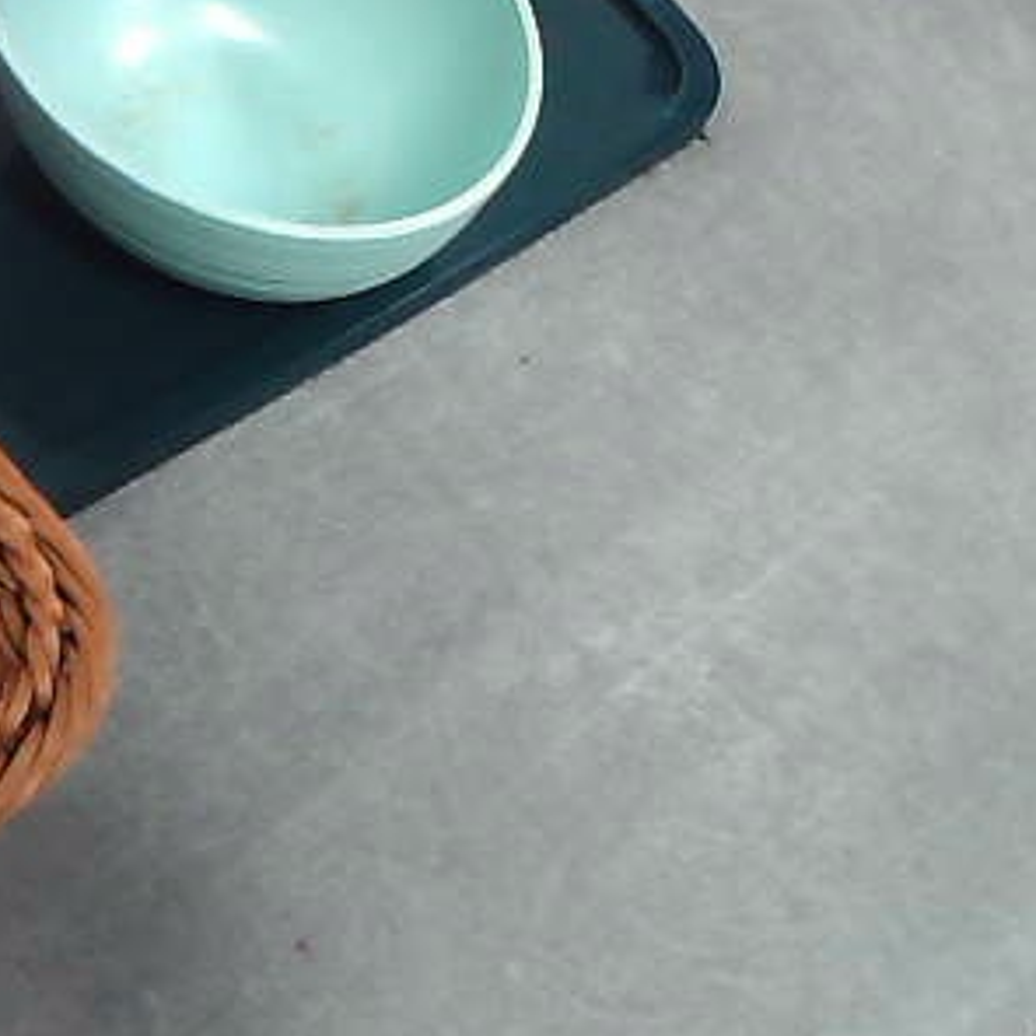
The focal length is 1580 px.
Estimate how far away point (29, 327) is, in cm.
35.4
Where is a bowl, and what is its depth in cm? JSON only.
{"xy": [274, 71], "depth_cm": 39.7}
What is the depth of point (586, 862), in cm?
35.7
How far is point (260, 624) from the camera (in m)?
0.35
